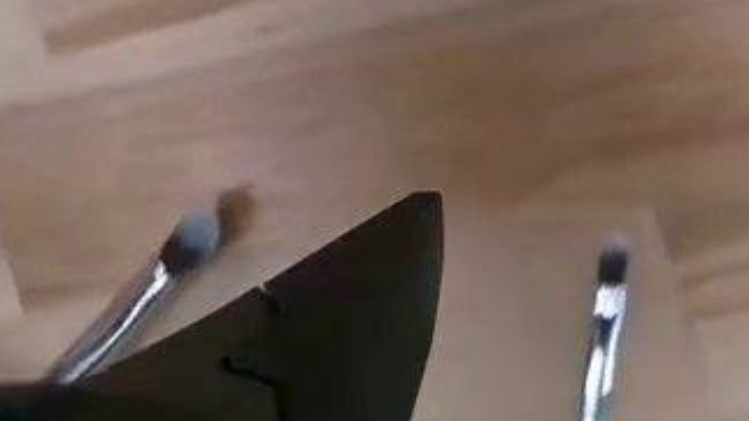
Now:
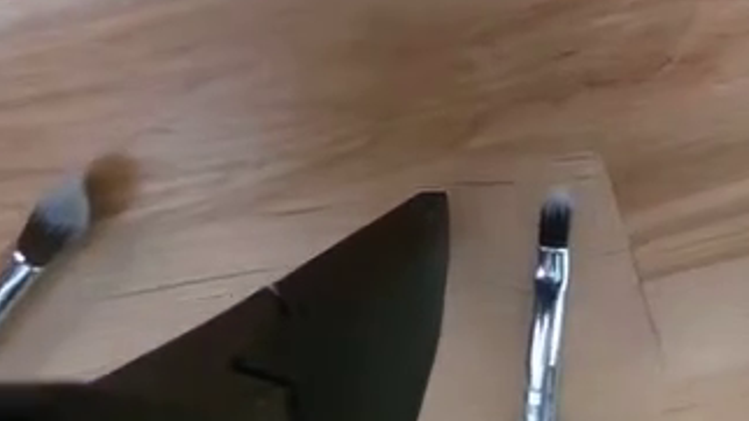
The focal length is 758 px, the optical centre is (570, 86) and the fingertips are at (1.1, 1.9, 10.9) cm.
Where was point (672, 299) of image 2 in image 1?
[720, 339]
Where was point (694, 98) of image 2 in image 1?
[740, 160]
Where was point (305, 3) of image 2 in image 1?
[411, 67]
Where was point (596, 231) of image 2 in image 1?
[650, 273]
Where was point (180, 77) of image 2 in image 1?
[302, 124]
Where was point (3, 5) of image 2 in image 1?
[164, 61]
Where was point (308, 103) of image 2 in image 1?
[407, 150]
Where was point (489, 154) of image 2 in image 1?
[559, 202]
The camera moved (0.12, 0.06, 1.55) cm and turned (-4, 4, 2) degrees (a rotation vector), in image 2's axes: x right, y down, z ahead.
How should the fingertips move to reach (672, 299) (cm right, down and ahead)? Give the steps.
Match in image 1: (720, 339)
Lens distortion: small
Corrected for the turn = (720, 339) rotated by (4, -4, -2) degrees = (671, 275)
Shift in y = 275 − 299 = -24 px
Pixels from centre = 275 − 86 = 189 px
Depth = (focal length × move down − pixels from centre × move ahead) / shift = (758 × 0.06 − 189 × 1.55) / (-24) = (45.48 − 292.95) / (-24) = -247.47 / (-24) = 10.3 cm
Right of the camera = (x − centre x) × depth / focal length = (672 − 570) × 10.3 / 758 = 1.4 cm
Down from the camera = (y − centre y) × depth / focal length = (299 − 86) × 10.3 / 758 = 2.9 cm
Offset = (right, down, depth) − fingertips = (1.4, 2.9, 10.3) − (1.1, 1.9, 10.9) = (0.3, 1.0, -0.6) cm
Between the fingers? yes
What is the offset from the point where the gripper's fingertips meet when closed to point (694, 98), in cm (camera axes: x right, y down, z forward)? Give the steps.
Match in image 1: (740, 160)
Lens distortion: small, but there's too little parallax to triangulate reliably
Depth ≈ 9.6 cm
Right of the camera = (x − centre x) × depth / focal length = (694 − 570) × 9.6 / 758 = 1.6 cm
Down from the camera = (y − centre y) × depth / focal length = (98 − 86) × 9.6 / 758 = 0.2 cm
Offset = (right, down, depth) − fingertips = (1.6, 0.2, 9.6) − (1.1, 1.9, 10.9) = (0.5, -1.7, -1.3) cm
Between the fingers? no
